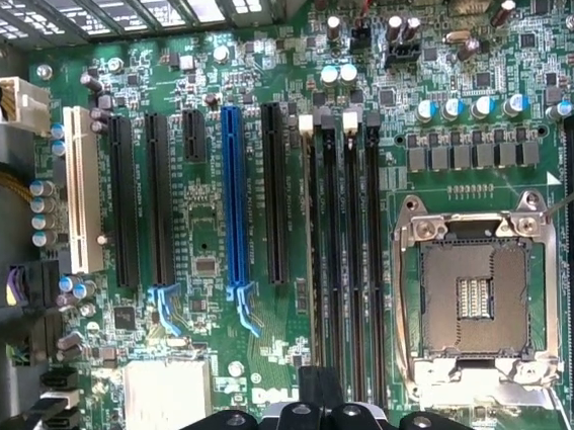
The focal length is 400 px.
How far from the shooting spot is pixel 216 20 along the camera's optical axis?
0.204 meters

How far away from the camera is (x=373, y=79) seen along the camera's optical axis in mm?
201

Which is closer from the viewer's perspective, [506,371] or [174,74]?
[506,371]

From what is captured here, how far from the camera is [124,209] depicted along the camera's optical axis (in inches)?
8.21

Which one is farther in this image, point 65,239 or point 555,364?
point 65,239

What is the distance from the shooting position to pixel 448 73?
0.646 ft

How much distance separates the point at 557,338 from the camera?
0.623 feet

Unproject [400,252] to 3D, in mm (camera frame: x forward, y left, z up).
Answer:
(198, -56, -19)

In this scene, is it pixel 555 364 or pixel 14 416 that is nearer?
pixel 555 364

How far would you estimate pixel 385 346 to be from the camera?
0.199m

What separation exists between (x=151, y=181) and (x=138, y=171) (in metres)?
0.015

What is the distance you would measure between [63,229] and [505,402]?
243mm

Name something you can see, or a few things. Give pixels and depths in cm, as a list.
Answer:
- silver processor socket (475, 294): 19.5 cm
- green motherboard (207, 233): 21.1 cm

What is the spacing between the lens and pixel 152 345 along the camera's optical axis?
8.46 inches

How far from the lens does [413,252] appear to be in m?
0.197

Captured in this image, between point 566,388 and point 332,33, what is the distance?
0.207 metres

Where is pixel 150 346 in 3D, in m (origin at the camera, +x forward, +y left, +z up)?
(0.215, 0.075, -0.072)

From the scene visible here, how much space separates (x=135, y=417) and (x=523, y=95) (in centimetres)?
25.0
